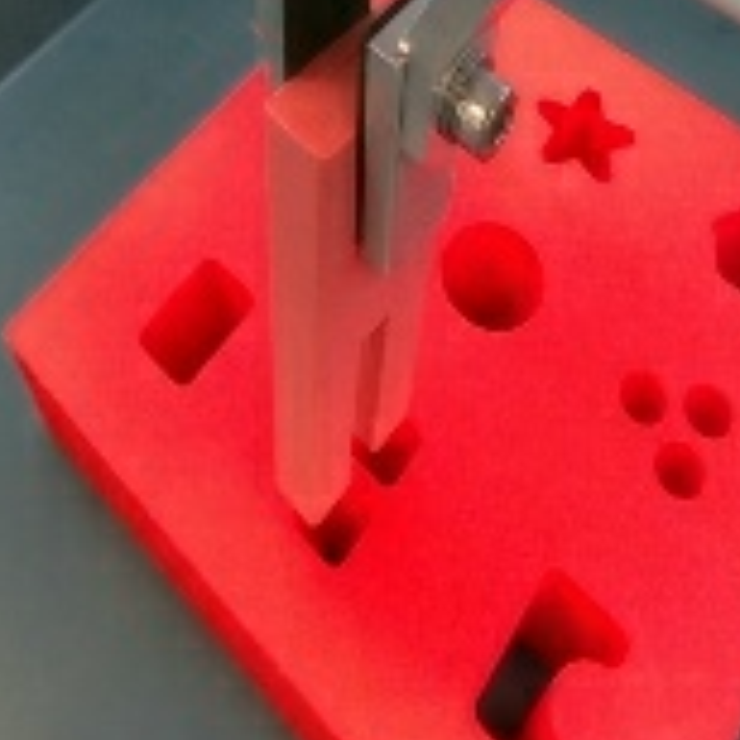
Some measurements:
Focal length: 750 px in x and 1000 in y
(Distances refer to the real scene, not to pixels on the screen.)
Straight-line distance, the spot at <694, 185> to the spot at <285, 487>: 17.7 centimetres.
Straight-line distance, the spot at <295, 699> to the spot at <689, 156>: 20.4 centimetres.
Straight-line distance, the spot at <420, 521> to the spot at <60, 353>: 12.3 centimetres.
